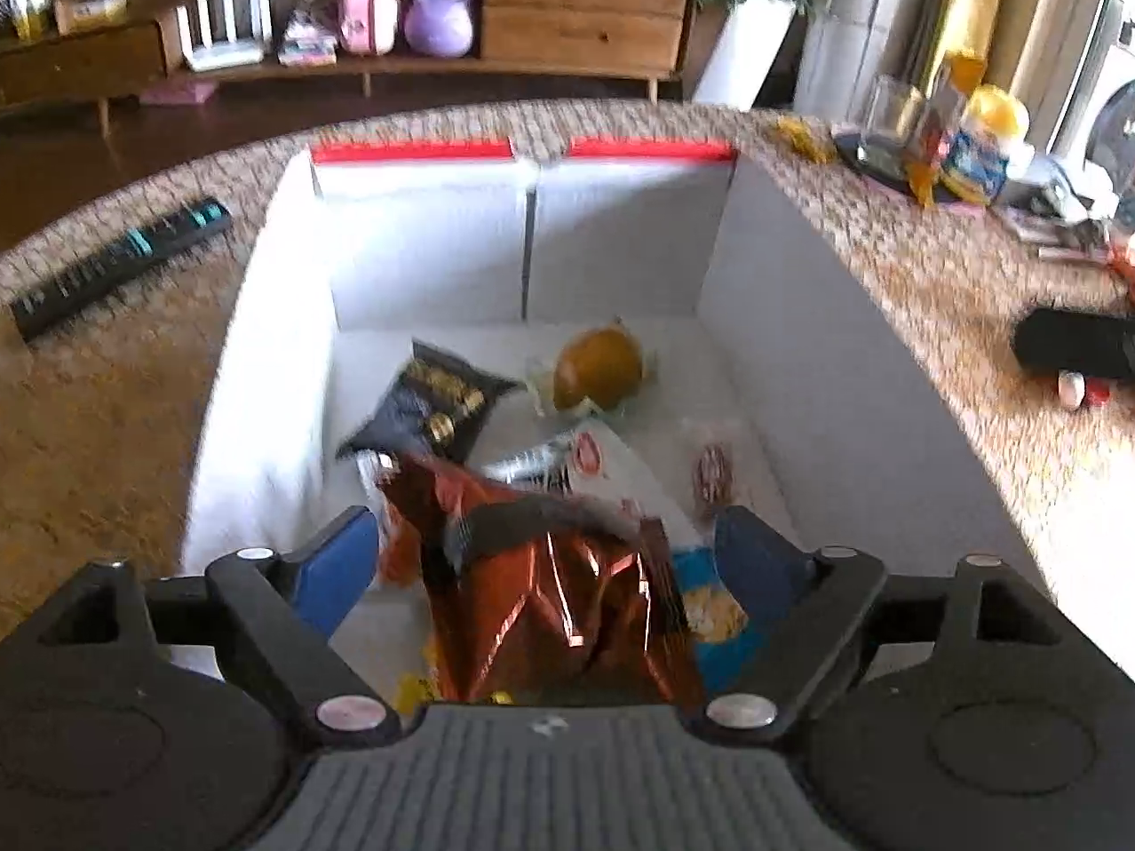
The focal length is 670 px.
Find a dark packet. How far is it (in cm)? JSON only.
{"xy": [436, 402], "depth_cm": 26.4}
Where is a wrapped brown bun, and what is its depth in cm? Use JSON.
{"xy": [600, 367], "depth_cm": 29.1}
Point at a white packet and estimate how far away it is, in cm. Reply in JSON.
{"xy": [600, 460], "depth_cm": 24.5}
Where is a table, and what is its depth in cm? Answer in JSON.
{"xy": [67, 442], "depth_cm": 26.0}
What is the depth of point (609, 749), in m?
0.06
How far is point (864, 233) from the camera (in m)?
0.46
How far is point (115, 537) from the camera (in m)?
0.23
